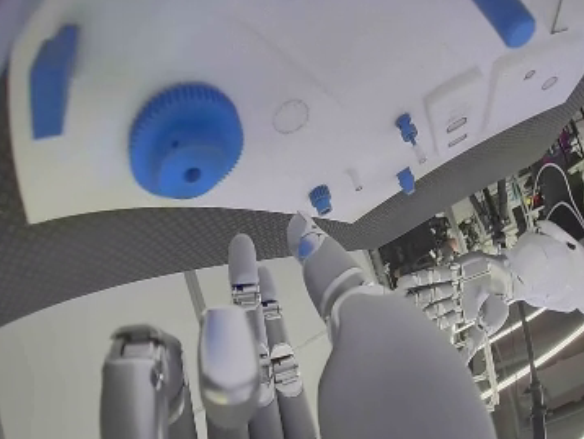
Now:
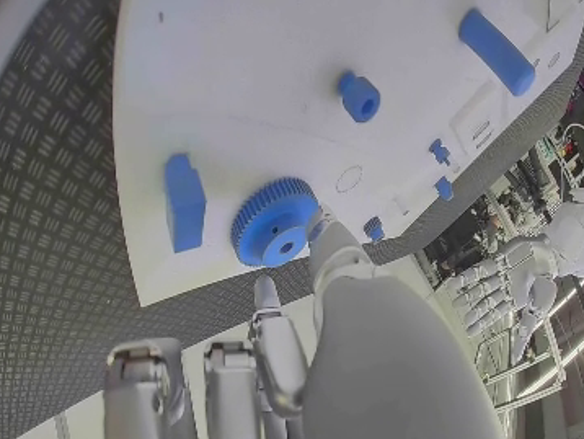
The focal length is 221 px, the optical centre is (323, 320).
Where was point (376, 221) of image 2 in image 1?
[324, 190]
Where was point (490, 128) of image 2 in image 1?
[466, 128]
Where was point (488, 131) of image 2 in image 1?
[464, 131]
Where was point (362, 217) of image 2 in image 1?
[308, 181]
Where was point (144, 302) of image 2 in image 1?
[31, 219]
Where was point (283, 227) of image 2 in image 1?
[186, 142]
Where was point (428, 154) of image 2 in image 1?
[393, 128]
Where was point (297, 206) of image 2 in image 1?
[210, 121]
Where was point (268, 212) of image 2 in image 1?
[169, 119]
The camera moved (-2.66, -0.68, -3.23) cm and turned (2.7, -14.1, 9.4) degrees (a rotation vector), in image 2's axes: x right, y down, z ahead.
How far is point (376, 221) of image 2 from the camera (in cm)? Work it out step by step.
In image 1: (324, 190)
Lens distortion: too large to triangulate
Depth by eye ≈ 24.5 cm
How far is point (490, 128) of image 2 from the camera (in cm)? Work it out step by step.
In image 1: (466, 128)
Lens distortion: too large to triangulate
Depth by eye ≈ 17.6 cm
